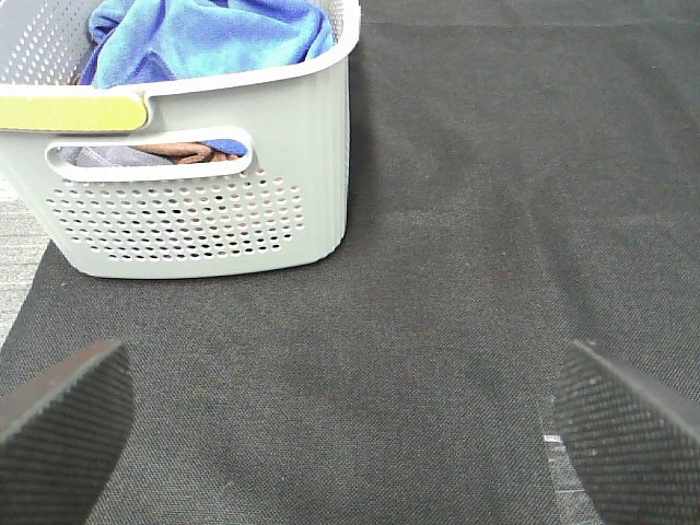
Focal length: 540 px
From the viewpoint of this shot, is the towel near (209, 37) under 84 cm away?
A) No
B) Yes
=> B)
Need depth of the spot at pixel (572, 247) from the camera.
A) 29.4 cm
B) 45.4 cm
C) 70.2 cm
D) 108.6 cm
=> B)
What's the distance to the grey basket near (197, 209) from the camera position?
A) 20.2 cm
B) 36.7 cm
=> B)
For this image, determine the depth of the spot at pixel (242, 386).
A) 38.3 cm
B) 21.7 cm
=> A)
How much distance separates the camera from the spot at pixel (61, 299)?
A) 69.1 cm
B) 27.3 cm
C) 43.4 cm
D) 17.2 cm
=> C)
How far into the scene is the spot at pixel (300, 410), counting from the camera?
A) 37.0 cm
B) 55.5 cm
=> A)
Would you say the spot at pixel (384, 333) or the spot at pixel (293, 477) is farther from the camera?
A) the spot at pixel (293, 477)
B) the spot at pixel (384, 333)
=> B)
